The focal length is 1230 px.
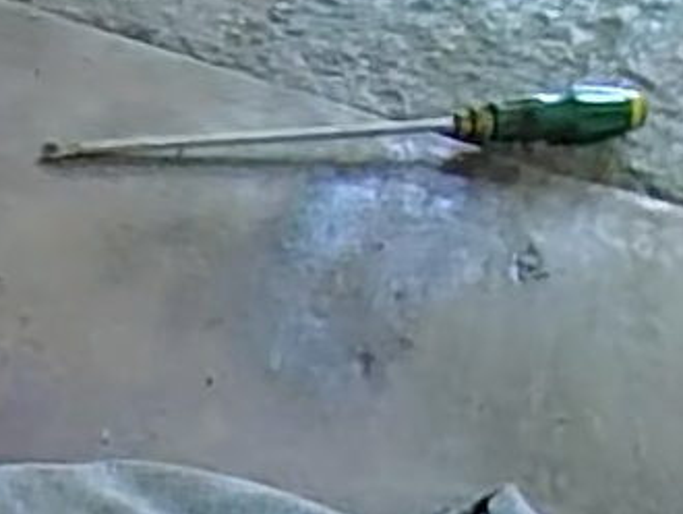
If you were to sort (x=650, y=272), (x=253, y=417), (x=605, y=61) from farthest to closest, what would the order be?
(x=605, y=61)
(x=650, y=272)
(x=253, y=417)

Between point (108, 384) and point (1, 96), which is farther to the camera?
point (1, 96)

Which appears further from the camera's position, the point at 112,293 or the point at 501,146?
the point at 501,146

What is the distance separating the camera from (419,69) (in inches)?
33.62

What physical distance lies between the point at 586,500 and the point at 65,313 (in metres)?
0.284

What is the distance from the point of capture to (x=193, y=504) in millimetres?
543

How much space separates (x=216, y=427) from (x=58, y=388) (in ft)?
0.273

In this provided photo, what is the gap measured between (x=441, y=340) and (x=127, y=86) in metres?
0.278

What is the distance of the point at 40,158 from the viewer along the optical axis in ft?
2.411

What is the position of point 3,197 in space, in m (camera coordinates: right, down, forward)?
(-0.199, -0.035, 0.714)

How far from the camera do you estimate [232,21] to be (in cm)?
87.5

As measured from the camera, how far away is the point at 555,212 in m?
0.764

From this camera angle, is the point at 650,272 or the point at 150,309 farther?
the point at 650,272

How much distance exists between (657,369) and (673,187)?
0.165 metres

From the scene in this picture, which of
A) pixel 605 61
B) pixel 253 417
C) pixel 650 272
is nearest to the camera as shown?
pixel 253 417

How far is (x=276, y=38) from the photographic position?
0.863 meters

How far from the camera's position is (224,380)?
634 mm

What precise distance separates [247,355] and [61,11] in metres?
0.336

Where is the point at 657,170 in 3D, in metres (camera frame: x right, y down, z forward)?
(0.203, -0.055, 0.812)

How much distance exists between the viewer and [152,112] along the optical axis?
0.774 metres

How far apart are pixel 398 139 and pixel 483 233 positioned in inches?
3.64

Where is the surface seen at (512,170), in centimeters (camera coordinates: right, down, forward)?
(10.8, -5.5, 79.7)

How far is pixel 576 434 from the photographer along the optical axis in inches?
25.24
